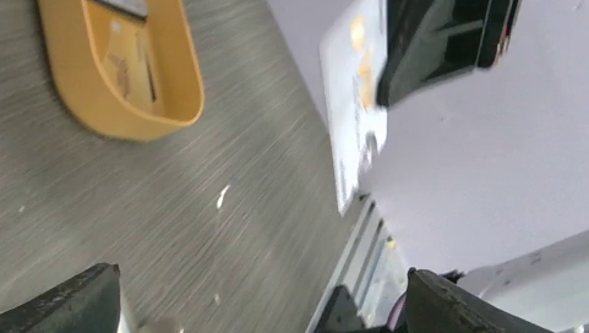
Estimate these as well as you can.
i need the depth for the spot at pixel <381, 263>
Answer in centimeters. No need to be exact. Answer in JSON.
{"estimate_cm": 71}
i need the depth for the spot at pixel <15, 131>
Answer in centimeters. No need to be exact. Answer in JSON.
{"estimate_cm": 29}
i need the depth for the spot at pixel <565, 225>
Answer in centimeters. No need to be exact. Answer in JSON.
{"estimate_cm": 69}
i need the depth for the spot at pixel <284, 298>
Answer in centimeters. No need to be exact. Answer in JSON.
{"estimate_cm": 47}
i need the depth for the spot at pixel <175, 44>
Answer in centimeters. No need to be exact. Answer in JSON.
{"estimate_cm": 40}
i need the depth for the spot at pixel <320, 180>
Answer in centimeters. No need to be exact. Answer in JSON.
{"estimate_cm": 63}
